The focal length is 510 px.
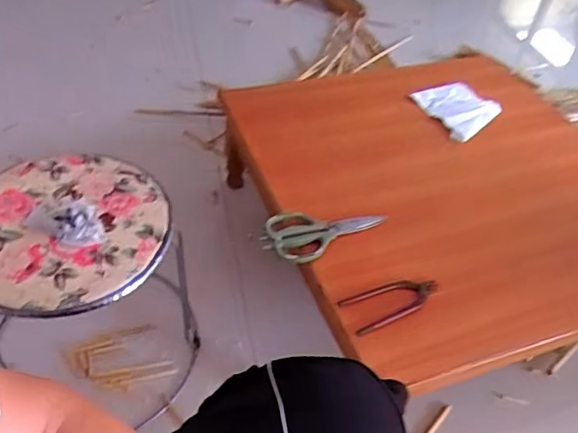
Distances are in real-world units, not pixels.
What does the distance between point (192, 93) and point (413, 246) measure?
958 millimetres

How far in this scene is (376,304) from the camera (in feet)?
2.380

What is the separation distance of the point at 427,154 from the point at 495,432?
1.621 ft

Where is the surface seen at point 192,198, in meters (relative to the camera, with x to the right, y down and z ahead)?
(-0.221, -0.040, 1.159)

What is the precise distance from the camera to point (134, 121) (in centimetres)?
137.7

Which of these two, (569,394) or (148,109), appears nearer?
(569,394)

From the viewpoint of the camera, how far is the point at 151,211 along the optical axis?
27.52 inches

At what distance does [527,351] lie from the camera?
2.354 feet

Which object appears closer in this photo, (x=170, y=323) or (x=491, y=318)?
(x=491, y=318)

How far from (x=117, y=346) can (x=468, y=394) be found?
0.610 metres

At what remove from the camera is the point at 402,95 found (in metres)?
1.109

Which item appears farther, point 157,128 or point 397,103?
point 157,128

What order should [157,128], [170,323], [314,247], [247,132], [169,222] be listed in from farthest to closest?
[157,128], [247,132], [170,323], [314,247], [169,222]

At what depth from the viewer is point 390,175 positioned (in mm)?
935

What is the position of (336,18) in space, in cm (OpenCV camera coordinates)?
(17.9, -76.1, 198.6)

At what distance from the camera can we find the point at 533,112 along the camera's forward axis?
1115 millimetres

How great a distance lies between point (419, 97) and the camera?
110.6 cm

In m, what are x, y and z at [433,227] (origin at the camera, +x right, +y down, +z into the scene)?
(0.232, 0.017, 0.845)

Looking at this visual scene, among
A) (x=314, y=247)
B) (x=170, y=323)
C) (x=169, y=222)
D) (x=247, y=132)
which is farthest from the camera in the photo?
(x=247, y=132)

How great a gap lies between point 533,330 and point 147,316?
2.054 feet

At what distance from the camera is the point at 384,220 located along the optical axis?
33.31 inches

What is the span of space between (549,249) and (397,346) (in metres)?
0.337

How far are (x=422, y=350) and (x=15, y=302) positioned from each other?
0.512 metres
